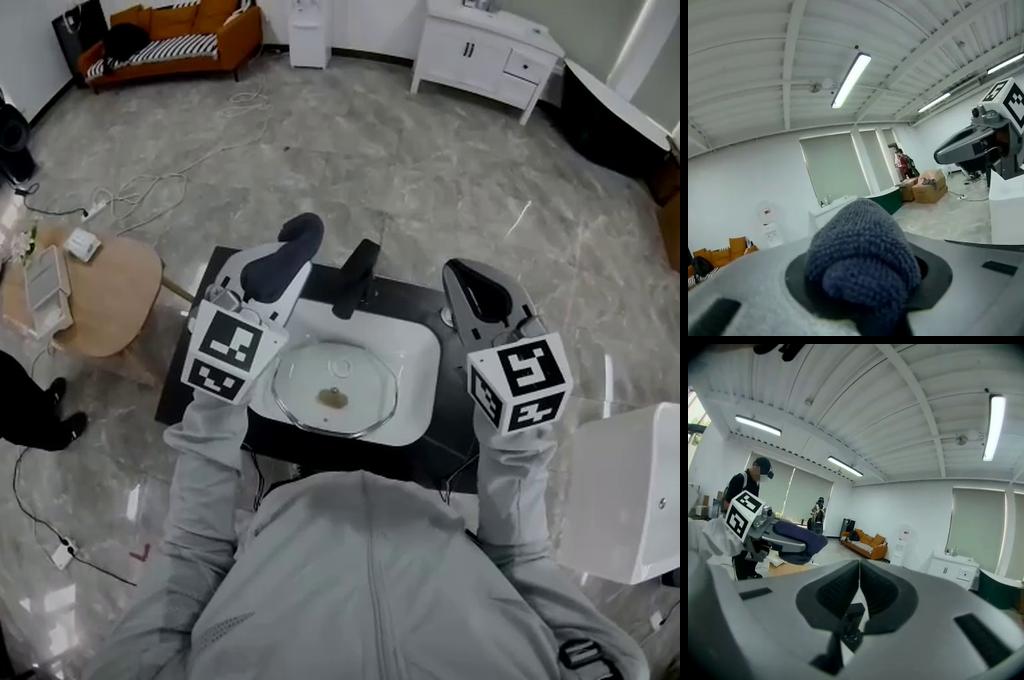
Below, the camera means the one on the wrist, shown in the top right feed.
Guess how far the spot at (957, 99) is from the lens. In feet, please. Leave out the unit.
10.2
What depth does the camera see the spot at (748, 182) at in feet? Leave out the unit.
7.2
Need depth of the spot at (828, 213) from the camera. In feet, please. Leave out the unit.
7.7
